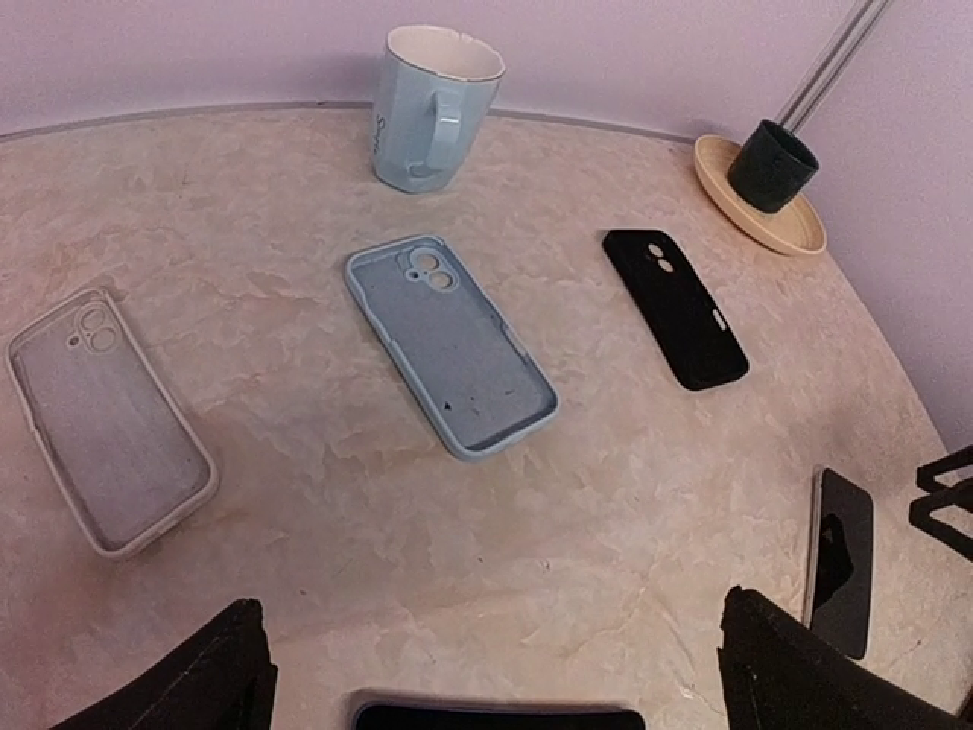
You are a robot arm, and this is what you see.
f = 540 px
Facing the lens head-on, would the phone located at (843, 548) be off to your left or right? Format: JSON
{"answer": "left"}
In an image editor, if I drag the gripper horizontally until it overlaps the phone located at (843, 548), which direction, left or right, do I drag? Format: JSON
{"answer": "right"}
